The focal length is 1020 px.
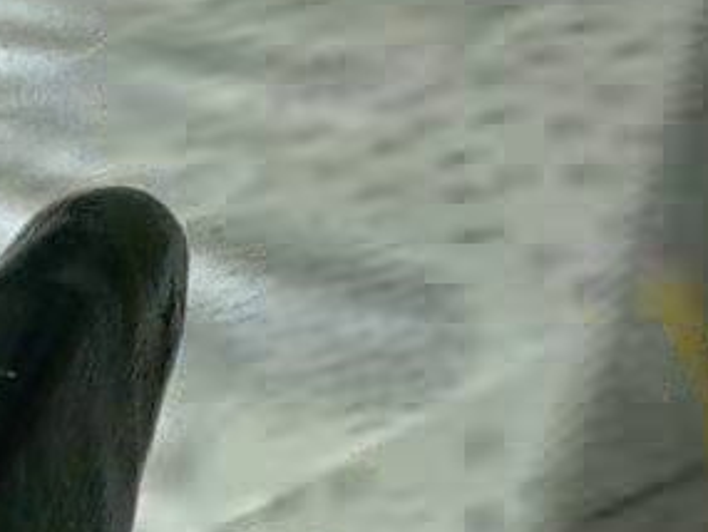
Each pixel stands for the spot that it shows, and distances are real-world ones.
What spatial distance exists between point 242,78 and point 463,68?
0.078 metres

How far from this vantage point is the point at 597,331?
24.0 cm

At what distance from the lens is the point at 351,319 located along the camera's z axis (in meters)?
0.262

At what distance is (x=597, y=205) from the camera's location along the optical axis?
10.19 inches

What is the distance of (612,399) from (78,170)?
0.636ft

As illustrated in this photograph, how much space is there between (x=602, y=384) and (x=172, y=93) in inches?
7.33

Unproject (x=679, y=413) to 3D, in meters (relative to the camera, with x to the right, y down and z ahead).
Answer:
(0.079, 0.036, 0.243)

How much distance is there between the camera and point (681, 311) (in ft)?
0.829

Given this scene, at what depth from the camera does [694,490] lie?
0.792 feet

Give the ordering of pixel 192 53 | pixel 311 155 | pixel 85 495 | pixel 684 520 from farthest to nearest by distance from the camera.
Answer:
pixel 192 53, pixel 311 155, pixel 684 520, pixel 85 495

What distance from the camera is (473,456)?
229 mm

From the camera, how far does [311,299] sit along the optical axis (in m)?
0.270

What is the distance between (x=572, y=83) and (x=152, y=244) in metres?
0.214

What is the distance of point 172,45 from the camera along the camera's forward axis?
1.198 ft

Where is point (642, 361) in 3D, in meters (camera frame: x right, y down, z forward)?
(0.069, 0.023, 0.241)

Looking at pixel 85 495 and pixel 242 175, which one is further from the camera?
pixel 242 175

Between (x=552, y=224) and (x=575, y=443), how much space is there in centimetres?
6.1

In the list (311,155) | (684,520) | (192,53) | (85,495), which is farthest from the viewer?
(192,53)

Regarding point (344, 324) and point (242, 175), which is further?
point (242, 175)

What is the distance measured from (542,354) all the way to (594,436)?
0.074 feet

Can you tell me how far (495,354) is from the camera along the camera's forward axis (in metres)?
0.242

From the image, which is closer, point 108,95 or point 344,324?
point 344,324

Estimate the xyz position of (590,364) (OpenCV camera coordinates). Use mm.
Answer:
(56, 23, 236)
